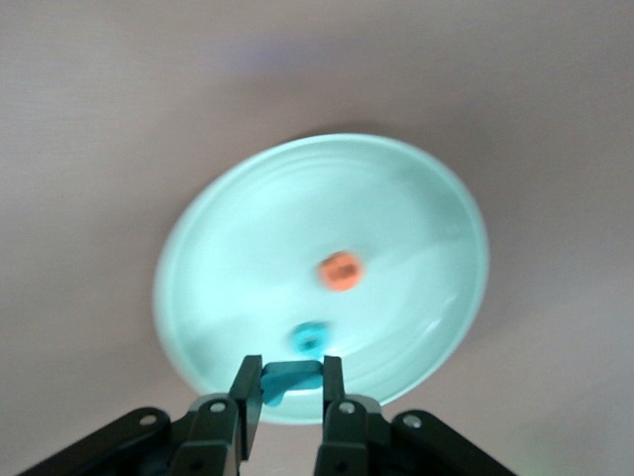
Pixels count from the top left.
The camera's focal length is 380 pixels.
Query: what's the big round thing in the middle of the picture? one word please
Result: plate
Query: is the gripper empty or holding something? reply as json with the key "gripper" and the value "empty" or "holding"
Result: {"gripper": "holding"}
Query: How far away does pixel (454, 319) sit from the point where this was shot? (in inches) Just the number.
Result: 10.3
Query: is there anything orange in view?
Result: yes, a small round thing
